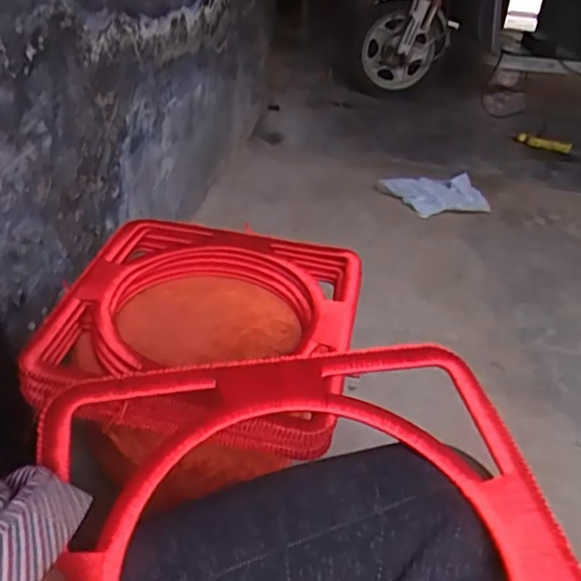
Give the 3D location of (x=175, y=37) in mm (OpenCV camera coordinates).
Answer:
(-237, -522, 1256)

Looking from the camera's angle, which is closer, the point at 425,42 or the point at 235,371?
the point at 235,371

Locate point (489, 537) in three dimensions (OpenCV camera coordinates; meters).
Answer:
(0.133, 0.165, 0.407)

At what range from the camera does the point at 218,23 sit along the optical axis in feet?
5.009

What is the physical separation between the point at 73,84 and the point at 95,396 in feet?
1.878

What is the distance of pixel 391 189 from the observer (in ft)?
5.602

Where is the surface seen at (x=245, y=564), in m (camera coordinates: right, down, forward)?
(-0.027, 0.165, 0.367)

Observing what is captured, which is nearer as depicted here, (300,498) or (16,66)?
(300,498)

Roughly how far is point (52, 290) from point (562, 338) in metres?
0.959

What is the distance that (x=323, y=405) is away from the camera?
449 mm

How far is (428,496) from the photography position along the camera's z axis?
0.410 m

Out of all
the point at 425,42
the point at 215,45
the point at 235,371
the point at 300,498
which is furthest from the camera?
the point at 425,42

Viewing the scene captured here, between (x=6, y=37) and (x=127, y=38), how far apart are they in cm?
34.8

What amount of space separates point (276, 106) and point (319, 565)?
2046mm

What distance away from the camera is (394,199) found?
1.714 m

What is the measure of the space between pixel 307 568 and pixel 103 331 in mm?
377

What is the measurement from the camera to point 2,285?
73.3cm

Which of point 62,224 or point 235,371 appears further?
point 62,224

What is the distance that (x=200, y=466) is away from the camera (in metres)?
0.688

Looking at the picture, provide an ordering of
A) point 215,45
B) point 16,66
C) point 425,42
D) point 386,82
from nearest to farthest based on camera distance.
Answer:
point 16,66
point 215,45
point 425,42
point 386,82

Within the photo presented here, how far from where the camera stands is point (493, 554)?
0.411 metres

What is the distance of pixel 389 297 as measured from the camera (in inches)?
57.75

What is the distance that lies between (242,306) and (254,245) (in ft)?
0.302
